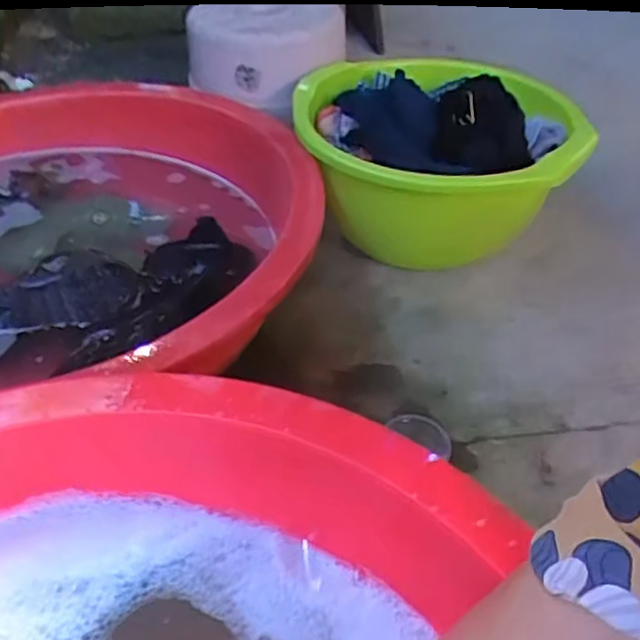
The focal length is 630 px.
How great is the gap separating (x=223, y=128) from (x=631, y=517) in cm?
75.7

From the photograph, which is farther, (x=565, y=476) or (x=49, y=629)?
(x=565, y=476)

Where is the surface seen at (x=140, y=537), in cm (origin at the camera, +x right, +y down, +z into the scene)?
(-14.5, 17.6, 51.3)

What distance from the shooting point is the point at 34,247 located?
0.832 metres

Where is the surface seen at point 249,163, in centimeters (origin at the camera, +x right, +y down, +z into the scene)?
(-9.8, -21.8, 88.3)

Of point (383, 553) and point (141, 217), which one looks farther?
point (141, 217)

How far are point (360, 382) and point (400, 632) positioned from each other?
13.13 inches

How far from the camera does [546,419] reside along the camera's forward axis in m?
0.720

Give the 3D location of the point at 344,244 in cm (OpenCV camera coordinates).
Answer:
(3.5, -10.7, 90.2)

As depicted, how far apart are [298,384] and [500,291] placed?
0.318m

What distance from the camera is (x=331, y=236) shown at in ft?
2.938

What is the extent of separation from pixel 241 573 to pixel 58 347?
1.141ft

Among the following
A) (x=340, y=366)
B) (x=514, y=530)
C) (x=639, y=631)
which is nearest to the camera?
(x=639, y=631)

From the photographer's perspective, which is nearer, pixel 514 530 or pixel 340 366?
pixel 514 530

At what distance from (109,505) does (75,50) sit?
1140mm

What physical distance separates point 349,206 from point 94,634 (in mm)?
552

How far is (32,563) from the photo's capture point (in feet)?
1.601

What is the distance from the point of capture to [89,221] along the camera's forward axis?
0.869m

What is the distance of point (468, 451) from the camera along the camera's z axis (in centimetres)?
68.9

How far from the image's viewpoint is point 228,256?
83.5cm

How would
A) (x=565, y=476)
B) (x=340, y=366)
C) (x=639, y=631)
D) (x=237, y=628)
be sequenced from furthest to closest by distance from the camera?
(x=340, y=366) → (x=565, y=476) → (x=237, y=628) → (x=639, y=631)

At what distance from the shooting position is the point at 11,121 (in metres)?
1.005

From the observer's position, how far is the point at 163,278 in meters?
0.786
